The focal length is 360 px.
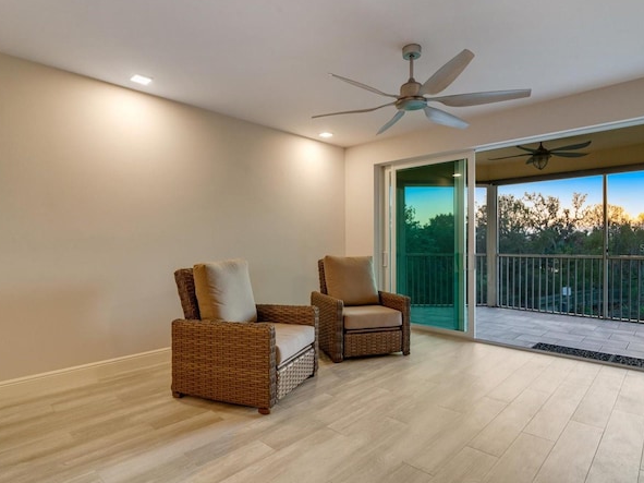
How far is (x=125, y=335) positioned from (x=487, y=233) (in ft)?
20.4

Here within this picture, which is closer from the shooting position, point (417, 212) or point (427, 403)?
point (427, 403)

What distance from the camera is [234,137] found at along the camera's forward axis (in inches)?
165

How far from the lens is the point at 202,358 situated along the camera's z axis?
265 centimetres

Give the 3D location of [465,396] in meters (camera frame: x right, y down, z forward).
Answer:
(1.09, 1.17, 2.67)

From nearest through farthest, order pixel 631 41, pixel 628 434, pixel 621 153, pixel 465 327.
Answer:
pixel 628 434 → pixel 631 41 → pixel 465 327 → pixel 621 153

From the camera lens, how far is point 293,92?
3.47 metres

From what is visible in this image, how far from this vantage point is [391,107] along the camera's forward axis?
12.5 feet

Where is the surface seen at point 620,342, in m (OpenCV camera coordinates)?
(3.57, 1.21, 4.16)

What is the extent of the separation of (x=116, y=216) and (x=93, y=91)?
1090mm

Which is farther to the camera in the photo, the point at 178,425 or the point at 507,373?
the point at 507,373

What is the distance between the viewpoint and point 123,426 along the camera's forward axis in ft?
7.55

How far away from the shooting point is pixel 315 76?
314cm

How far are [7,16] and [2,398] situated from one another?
2627 mm

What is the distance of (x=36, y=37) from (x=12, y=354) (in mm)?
2320

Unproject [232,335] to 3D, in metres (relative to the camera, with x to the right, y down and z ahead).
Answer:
(-0.63, 0.67, 2.56)

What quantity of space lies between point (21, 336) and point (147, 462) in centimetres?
173

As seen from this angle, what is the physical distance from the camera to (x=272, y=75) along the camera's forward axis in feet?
10.3

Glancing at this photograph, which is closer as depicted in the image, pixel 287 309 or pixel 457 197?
pixel 287 309

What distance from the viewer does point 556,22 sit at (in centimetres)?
232

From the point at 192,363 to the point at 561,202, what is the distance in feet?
21.1

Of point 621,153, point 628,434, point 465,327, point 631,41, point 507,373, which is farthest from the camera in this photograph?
point 621,153

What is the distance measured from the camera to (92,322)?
3167 millimetres
